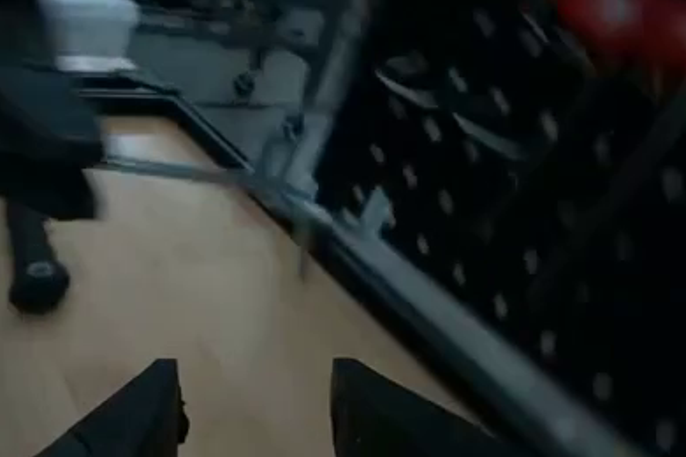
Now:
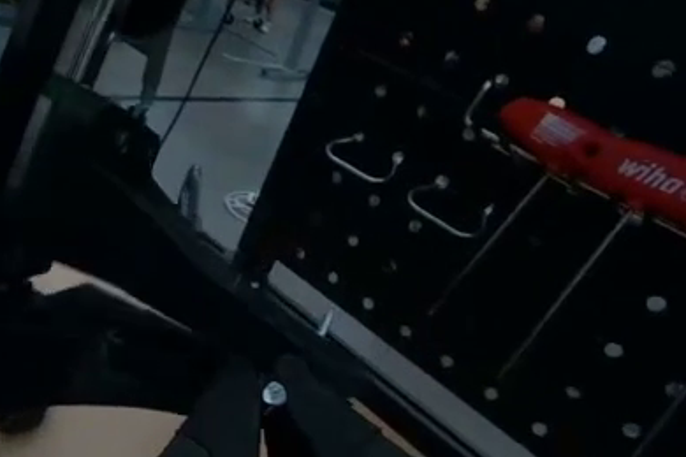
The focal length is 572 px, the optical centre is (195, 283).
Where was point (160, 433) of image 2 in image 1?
[183, 341]
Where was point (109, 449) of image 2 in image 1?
[128, 343]
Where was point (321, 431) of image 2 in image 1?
on the gripper
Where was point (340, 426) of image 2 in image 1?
on the gripper
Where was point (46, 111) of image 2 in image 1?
moved
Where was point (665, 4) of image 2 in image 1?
out of view
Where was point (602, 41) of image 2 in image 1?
out of view
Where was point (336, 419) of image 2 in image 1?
on the gripper
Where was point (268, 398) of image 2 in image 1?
on the gripper
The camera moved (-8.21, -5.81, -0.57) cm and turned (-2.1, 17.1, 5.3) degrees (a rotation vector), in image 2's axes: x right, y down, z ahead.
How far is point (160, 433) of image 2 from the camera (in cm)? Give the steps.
In image 1: (183, 341)
Lens distortion: small
Corrected for the turn = (183, 341) rotated by (2.1, -17.1, -5.3) degrees = (11, 331)
Parallax in x = 11 - 160 = -149 px
Pixels from centre = 11 - 195 = -184 px
Depth = (focal length · move right - pixels from centre · move ahead) / parallax = (572 · (-8.21) - (-184) · (-0.57)) / (-149) = (-4696.12 - 104.88) / (-149) = -4801 / (-149) = 32.2 cm
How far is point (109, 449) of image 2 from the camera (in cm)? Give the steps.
In image 1: (128, 343)
Lens distortion: small
Corrected for the turn = (128, 343) rotated by (2.1, -17.1, -5.3) degrees = (-51, 341)
Parallax in x = -51 - 109 = -160 px
Pixels from centre = -51 - 195 = -246 px
Depth = (focal length · move right - pixels from centre · move ahead) / parallax = (572 · (-8.21) - (-246) · (-0.57)) / (-160) = (-4696.12 - 140.22) / (-160) = -4836.34 / (-160) = 30.2 cm
